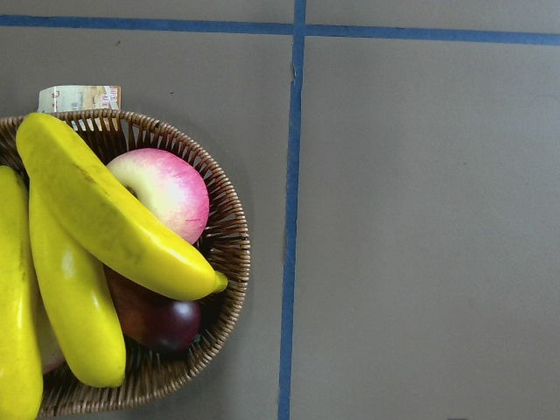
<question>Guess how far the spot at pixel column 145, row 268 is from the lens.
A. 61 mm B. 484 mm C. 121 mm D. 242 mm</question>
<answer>D</answer>
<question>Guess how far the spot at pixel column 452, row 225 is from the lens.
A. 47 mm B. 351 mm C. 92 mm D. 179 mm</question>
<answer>B</answer>
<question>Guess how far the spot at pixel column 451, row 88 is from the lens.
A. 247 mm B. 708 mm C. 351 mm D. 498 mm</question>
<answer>C</answer>
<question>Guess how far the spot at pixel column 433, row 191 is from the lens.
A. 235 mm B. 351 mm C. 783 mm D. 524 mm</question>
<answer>B</answer>
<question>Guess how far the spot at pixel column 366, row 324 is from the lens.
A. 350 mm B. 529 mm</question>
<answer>A</answer>
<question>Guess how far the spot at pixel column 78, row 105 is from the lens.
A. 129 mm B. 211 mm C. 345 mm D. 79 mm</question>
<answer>C</answer>
